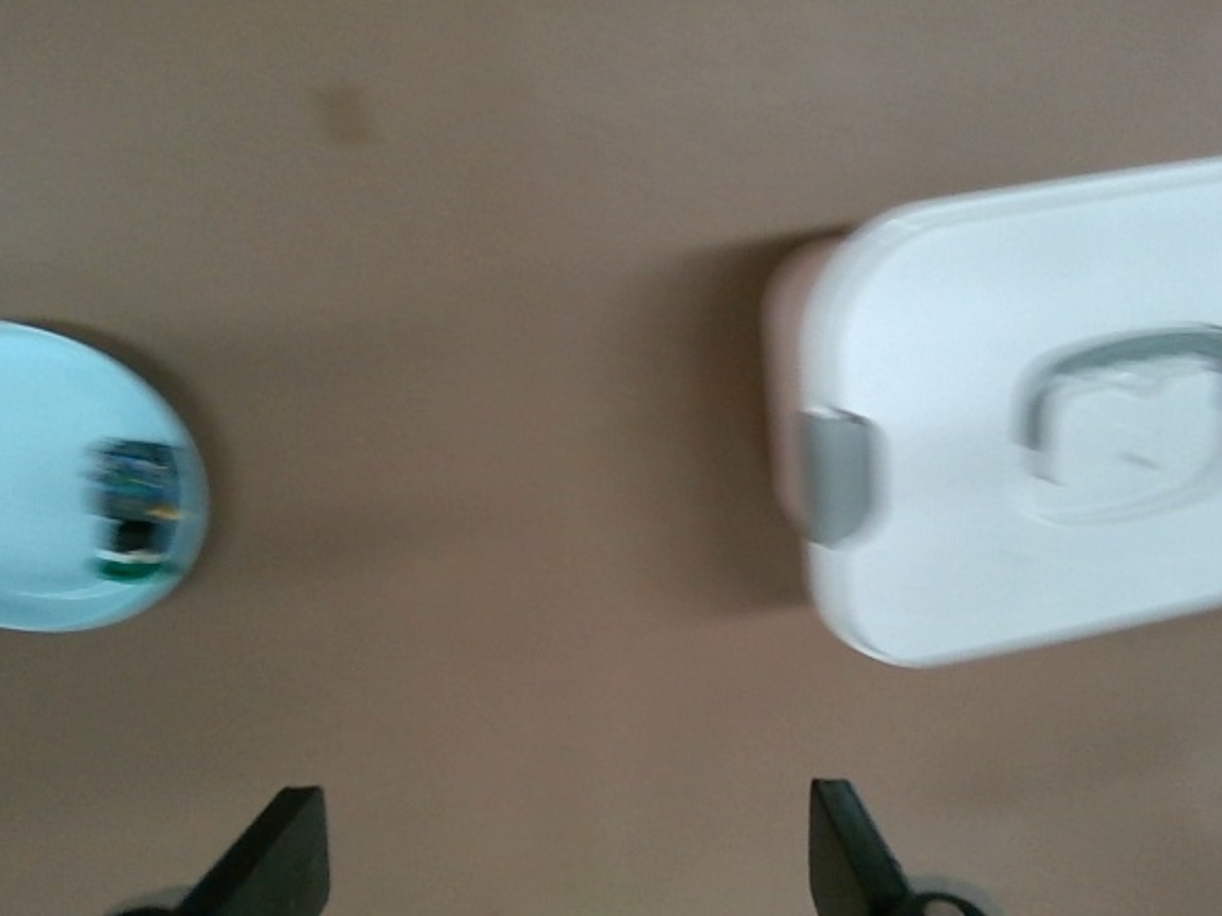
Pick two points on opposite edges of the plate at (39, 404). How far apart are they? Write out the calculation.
Actual size ≈ 17.5 cm
Opposite edges: (74, 342), (74, 630)
Apparent size = 630 - 342 = 288 px
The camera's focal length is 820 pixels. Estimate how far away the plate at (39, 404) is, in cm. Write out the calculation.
Distance = focal length × actual size / apparent size = 820 × 17.5 / 288 = 49.8 cm
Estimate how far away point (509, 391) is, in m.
0.504
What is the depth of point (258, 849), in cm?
12.5
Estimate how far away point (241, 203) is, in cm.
44.6
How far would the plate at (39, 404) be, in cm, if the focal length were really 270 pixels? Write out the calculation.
Distance = focal length × actual size / apparent size = 270 × 17.5 / 288 = 16.4 cm
